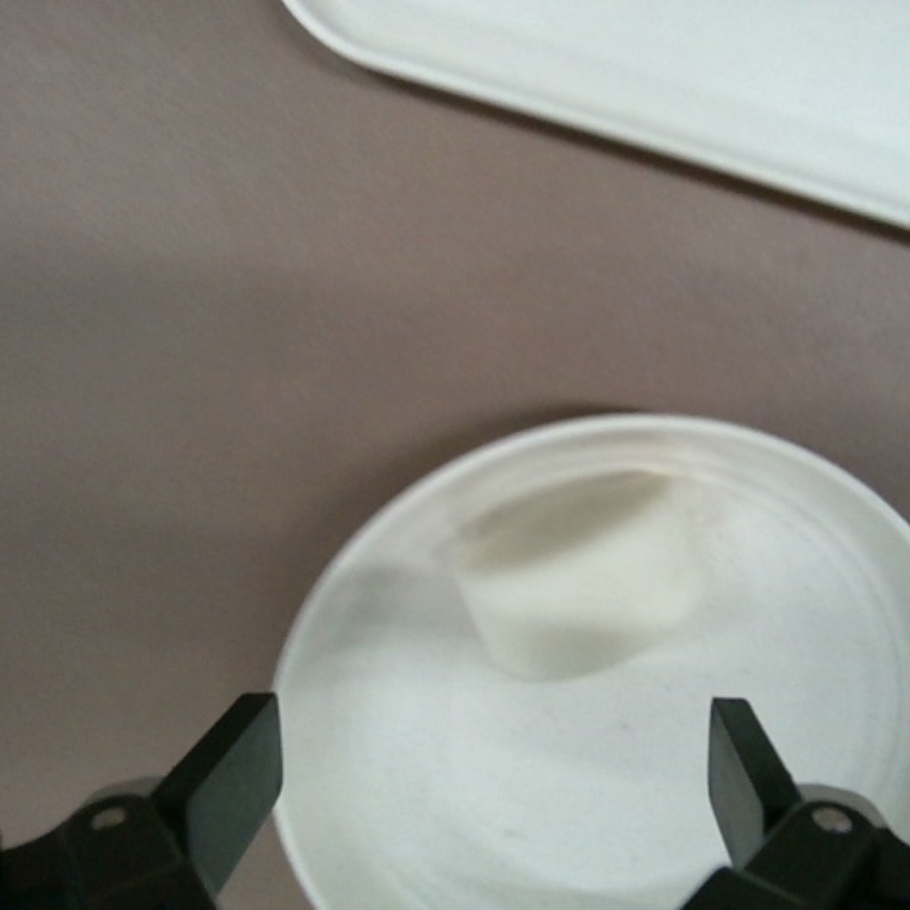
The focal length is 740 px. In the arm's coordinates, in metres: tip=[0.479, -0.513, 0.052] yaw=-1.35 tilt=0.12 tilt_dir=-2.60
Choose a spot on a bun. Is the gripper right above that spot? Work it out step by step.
Bun: pixel (581, 579)
Where the gripper would land: (498, 642)
Error right in the image ≈ 0.024 m
Error up in the image ≈ 0.019 m
Image right, in the arm's axes = (cos(yaw), sin(yaw)) = (cos(-1.35), sin(-1.35)) = (0.219, -0.976)
Image up, in the arm's axes = (-sin(yaw), cos(yaw)) = (0.976, 0.219)
Move = error right × image right + error up × image up = 0.024 × (0.219, -0.976) + 0.019 × (0.976, 0.219) = (0.024, -0.019) m
Target = tip + move = (0.479, -0.513) + (0.024, -0.019) = (0.503, -0.532) m
Length of the move = √(0.024² + (-0.019)²) = 0.031 m
Lined up (within 0.02 m)? 0.031 ≥ 0.02, so no
